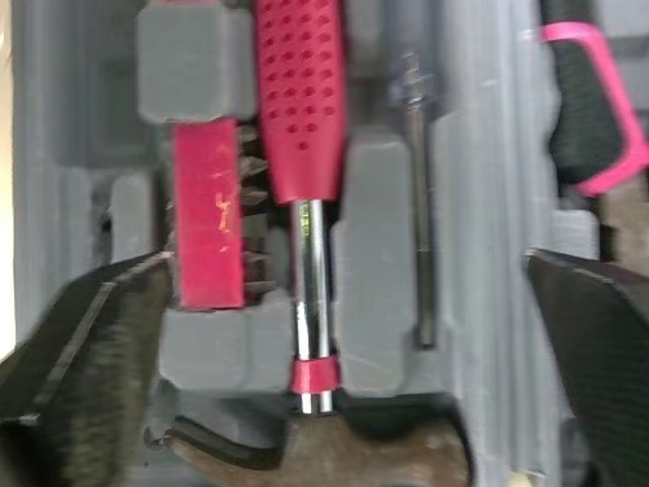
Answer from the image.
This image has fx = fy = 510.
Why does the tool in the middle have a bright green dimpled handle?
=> The dimpled handle is actually pinkish red, not green.
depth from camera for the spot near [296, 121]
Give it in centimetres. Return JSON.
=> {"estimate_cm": 12.5}
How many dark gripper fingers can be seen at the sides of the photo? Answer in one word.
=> Two
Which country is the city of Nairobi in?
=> Kenya
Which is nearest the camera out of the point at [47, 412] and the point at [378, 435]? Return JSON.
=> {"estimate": "point at [47, 412]"}
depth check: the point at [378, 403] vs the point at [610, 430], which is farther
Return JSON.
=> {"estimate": "point at [378, 403]"}
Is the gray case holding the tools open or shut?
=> It's open
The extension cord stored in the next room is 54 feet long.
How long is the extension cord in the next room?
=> 54 feet
